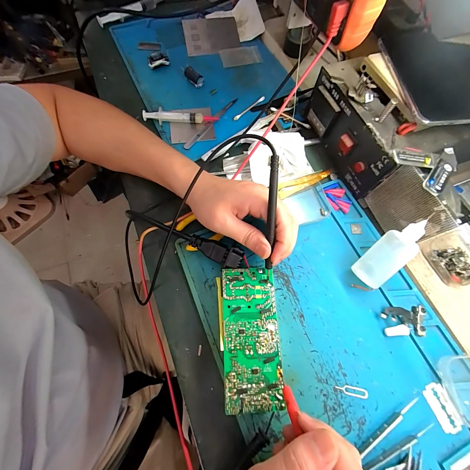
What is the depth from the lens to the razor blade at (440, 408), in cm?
23.6
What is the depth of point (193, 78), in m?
0.389
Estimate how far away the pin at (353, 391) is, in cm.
23.9
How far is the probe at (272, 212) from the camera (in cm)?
22.2
